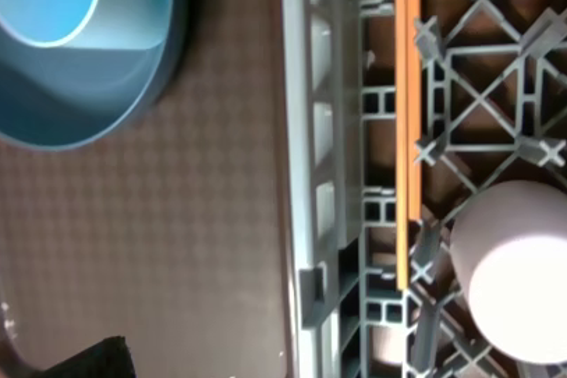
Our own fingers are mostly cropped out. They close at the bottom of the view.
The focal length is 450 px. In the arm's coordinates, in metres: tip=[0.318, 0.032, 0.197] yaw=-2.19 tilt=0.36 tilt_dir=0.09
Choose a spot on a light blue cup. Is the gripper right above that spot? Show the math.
Light blue cup: pixel (78, 3)
Going straight down, the gripper lands at: (417, 220)
Error right in the image ≈ -0.187 m
Error up in the image ≈ 0.122 m
Image right, in the arm's axes = (cos(yaw), sin(yaw)) = (cos(-2.19), sin(-2.19)) = (-0.580, -0.814)
Image up, in the arm's axes = (-sin(yaw), cos(yaw)) = (0.814, -0.580)
Move = error right × image right + error up × image up = -0.187 × (-0.580, -0.814) + 0.122 × (0.814, -0.580) = (0.208, 0.081) m
Goal = tip + move = (0.318, 0.032) + (0.208, 0.081) = (0.526, 0.113) m
Length of the move = √(0.208² + 0.081²) = 0.223 m
Lined up (within 0.02 m)? 0.223 ≥ 0.02, so no
